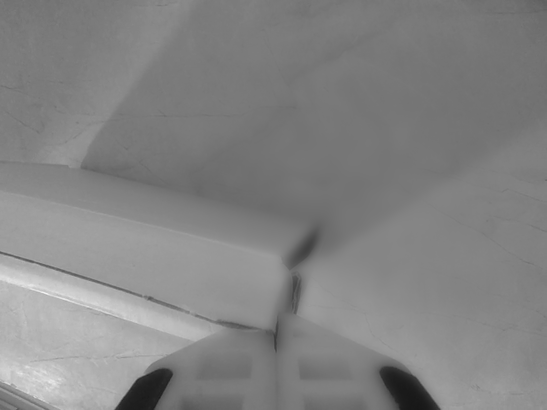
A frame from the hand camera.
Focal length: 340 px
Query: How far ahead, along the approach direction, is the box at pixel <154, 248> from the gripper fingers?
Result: 16 mm
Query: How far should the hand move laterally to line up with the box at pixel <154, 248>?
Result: 36 mm left
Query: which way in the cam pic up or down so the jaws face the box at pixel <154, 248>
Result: Up
